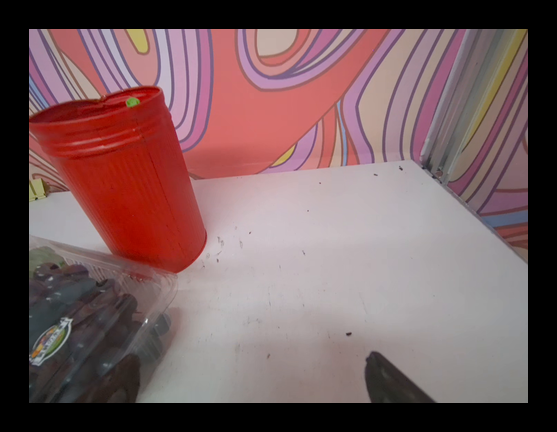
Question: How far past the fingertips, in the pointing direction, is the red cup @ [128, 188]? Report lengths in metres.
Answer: about 0.13 m

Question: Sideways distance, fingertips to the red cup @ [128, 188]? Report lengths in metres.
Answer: left by 0.11 m

